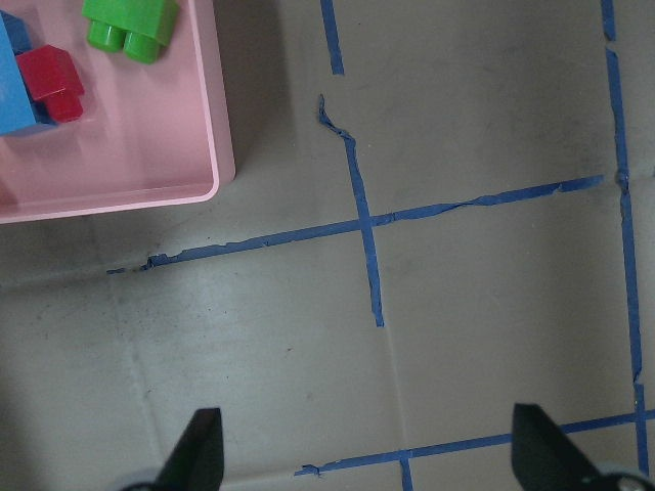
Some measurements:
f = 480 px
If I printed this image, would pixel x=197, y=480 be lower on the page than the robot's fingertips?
Yes.
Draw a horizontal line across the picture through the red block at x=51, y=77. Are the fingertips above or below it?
The fingertips appear below the red block at x=51, y=77 in the picture.
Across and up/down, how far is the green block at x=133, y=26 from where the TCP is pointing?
Go 6.7 inches to the left and 8.2 inches up.
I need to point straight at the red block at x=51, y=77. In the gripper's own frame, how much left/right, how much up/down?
To center the red block at x=51, y=77 on the tool axis, the gripper moves 9.5 inches to the left and 6.7 inches up.
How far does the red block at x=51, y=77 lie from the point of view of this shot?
Depth: 15.4 inches.
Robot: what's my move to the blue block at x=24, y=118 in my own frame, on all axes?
You'd move 10.5 inches to the left, 5.4 inches up and 9.8 inches forward.
